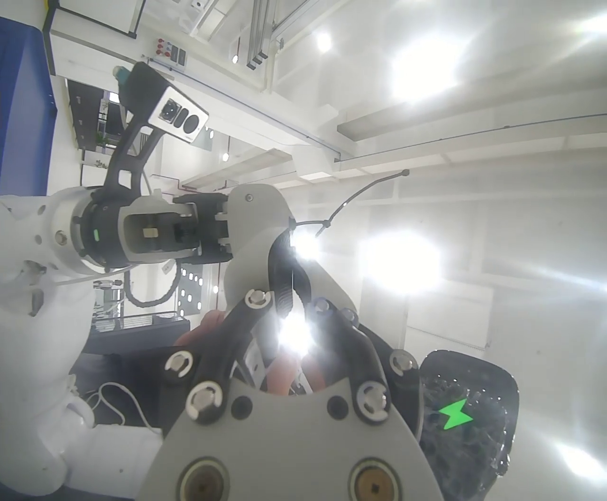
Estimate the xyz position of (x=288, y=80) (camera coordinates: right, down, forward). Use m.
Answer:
(-0.175, -4.287, 5.583)

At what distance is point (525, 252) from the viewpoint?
395.8 cm

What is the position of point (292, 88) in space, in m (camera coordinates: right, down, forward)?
(-0.068, -4.141, 5.698)

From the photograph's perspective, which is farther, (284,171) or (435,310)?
(284,171)

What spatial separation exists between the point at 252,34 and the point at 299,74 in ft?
4.981

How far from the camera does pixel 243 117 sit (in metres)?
4.830

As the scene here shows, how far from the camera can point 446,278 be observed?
5.156 m

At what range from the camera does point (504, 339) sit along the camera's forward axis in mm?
3811

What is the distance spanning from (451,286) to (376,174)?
3.772 meters

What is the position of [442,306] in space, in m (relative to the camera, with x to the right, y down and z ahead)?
(3.352, 1.284, 5.081)

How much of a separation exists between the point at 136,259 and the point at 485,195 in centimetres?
639.5

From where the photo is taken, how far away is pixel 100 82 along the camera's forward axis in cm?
367.6

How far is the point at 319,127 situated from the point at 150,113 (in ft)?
22.273

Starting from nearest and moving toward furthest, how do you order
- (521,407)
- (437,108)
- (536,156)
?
(521,407), (536,156), (437,108)

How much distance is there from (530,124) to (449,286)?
3443 mm

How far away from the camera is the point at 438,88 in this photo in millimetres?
4594

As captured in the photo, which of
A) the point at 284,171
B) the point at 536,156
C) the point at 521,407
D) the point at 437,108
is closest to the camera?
the point at 521,407

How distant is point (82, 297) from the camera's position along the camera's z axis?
20.6cm

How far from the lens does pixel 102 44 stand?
9.750 feet

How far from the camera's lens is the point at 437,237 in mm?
5548

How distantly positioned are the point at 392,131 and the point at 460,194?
2.449 meters

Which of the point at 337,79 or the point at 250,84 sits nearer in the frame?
the point at 250,84

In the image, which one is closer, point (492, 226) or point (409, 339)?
point (492, 226)
